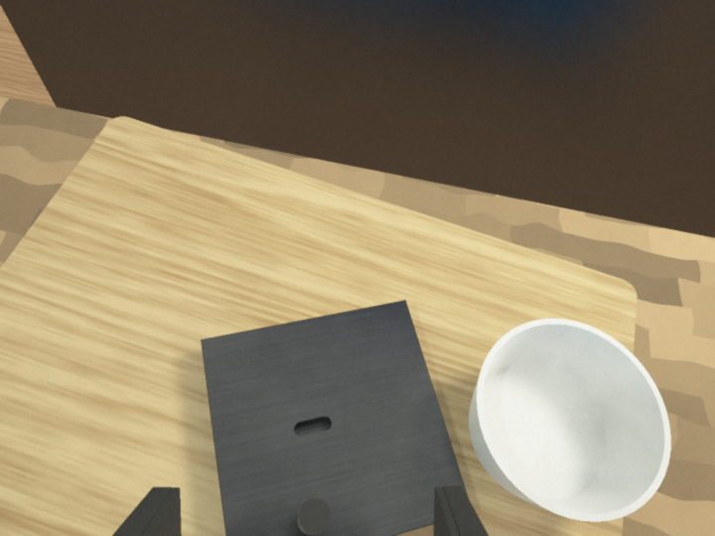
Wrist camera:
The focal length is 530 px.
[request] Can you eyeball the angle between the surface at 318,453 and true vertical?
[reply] 90 degrees
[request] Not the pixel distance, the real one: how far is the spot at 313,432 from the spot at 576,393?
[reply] 15.7 centimeters
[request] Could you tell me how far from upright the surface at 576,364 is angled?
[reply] 12 degrees
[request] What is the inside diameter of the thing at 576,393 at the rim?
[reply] 9.4 centimeters
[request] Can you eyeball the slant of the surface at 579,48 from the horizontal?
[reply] 90 degrees
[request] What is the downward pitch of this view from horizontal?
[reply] 62 degrees
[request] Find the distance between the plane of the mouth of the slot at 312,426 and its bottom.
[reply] 1.5 centimeters
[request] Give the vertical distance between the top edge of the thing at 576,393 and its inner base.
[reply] 4.0 centimeters
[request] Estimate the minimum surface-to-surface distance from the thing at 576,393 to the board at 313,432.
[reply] 1.3 centimeters
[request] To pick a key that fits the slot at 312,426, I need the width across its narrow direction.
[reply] 0.8 centimeters
